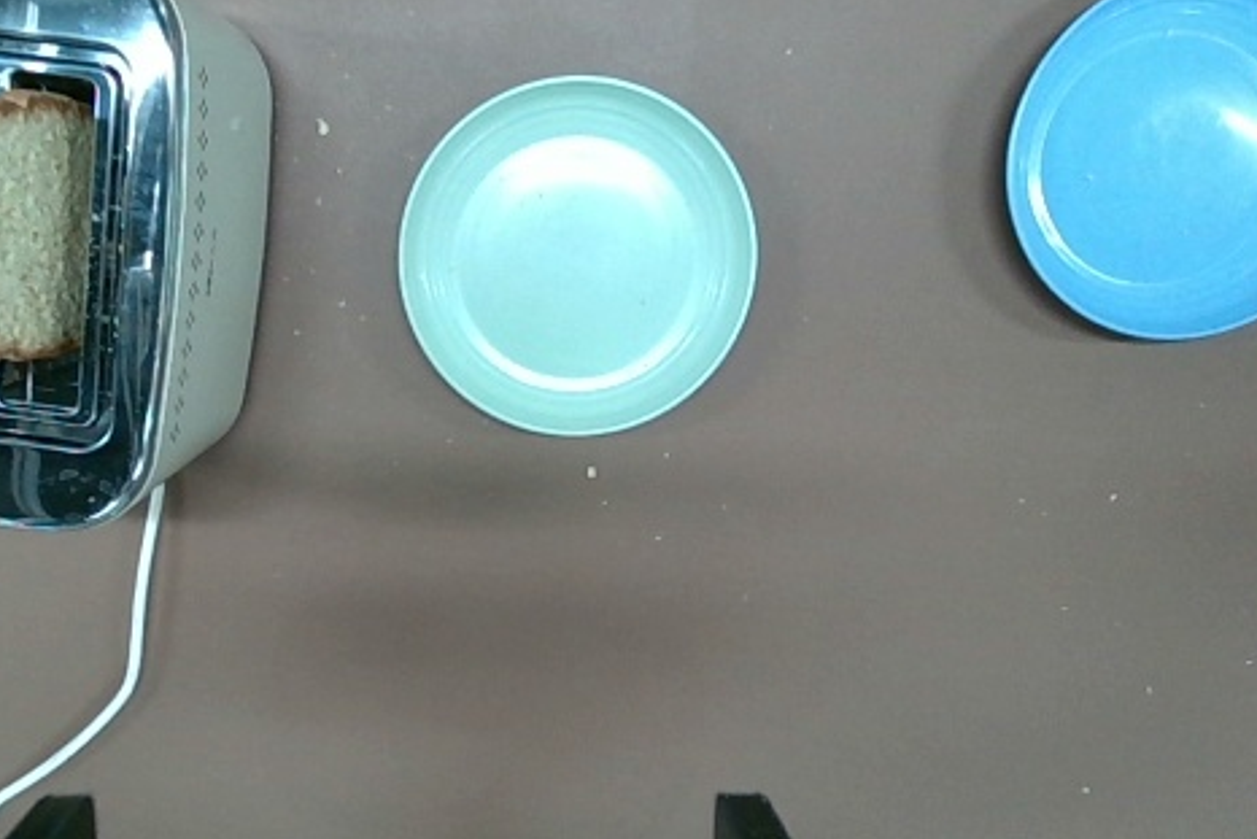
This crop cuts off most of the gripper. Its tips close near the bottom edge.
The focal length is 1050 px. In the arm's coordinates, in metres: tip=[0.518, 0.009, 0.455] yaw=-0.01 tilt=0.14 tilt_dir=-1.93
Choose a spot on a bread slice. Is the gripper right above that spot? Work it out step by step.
Bread slice: at (9, 182)
Going straight down, the gripper lands at: (494, 359)
Gap right in the image: about -0.179 m
Gap up in the image: about 0.103 m
Image right, in the arm's axes = (cos(yaw), sin(yaw)) = (cos(-0.01), sin(-0.01)) = (1.000, -0.010)
Image up, in the arm's axes = (-sin(yaw), cos(yaw)) = (0.010, 1.000)
Move = gap right * image right + gap up * image up = -0.179 * (1.000, -0.010) + 0.103 * (0.010, 1.000) = (-0.178, 0.105) m
Goal = tip + move = (0.518, 0.009) + (-0.178, 0.105) = (0.340, 0.114) m
Length of the move = sqrt((-0.178)^2 + 0.105^2) = 0.207 m
Lined up (within 0.02 m)? 0.207 >= 0.02, so no
